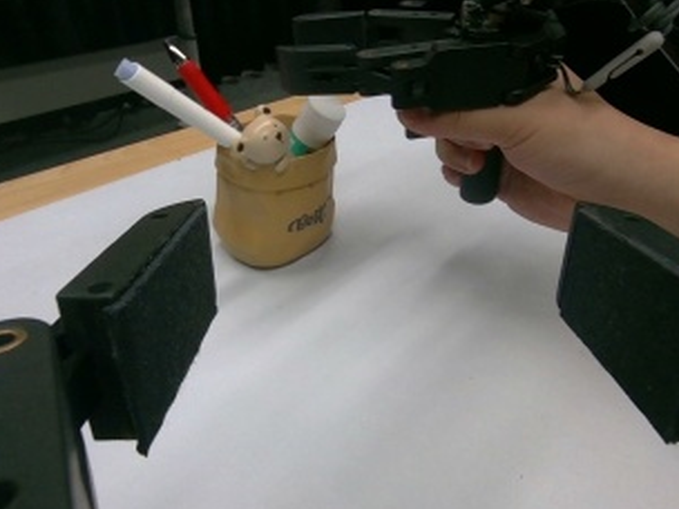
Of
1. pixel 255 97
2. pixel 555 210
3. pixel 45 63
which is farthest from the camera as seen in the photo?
pixel 255 97

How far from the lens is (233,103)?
7.133ft

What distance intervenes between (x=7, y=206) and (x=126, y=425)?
422mm

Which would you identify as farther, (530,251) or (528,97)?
(530,251)

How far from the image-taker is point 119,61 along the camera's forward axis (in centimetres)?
162.3

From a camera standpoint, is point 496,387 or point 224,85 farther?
point 224,85

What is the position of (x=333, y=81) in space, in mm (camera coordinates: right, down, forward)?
(-3, -88, 245)

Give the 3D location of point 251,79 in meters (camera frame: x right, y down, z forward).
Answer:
(-0.438, -0.875, 2.425)

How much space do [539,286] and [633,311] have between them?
0.806 feet

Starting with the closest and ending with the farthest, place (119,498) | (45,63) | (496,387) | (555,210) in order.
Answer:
(119,498), (496,387), (555,210), (45,63)

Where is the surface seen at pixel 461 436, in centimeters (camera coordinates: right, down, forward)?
(5.9, 8.8, 23.2)

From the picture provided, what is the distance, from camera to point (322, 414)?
0.242 metres

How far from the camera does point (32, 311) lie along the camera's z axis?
29.4cm

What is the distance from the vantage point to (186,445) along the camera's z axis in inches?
8.95

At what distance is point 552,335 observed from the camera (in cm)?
28.5

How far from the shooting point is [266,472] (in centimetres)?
21.8

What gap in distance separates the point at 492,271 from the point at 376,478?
0.171 meters

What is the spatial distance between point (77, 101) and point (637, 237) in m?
1.839

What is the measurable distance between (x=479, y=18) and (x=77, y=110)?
2.099 m

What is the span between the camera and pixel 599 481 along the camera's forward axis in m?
0.215

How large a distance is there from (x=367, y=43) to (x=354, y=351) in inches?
6.96

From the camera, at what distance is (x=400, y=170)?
444 mm

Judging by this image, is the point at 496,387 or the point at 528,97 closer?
the point at 528,97
